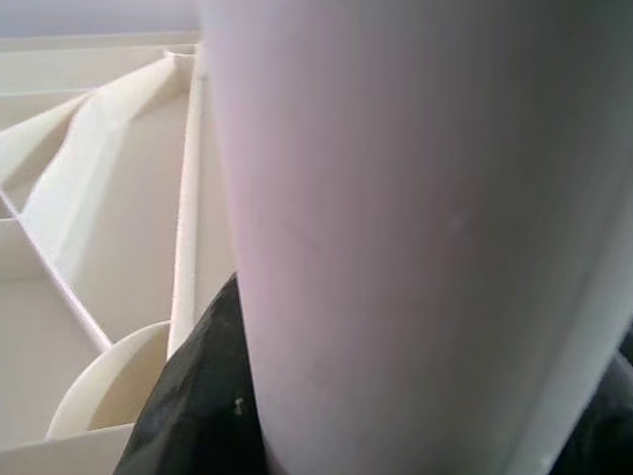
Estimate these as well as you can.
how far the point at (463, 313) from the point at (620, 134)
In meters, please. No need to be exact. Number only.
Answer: 0.02
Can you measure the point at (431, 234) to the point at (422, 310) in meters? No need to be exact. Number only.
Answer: 0.01
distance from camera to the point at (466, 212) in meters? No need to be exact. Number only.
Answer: 0.04
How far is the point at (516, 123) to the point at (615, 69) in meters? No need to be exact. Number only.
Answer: 0.01
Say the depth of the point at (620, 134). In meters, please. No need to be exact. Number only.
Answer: 0.04
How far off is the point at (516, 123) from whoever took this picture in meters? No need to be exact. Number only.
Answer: 0.04
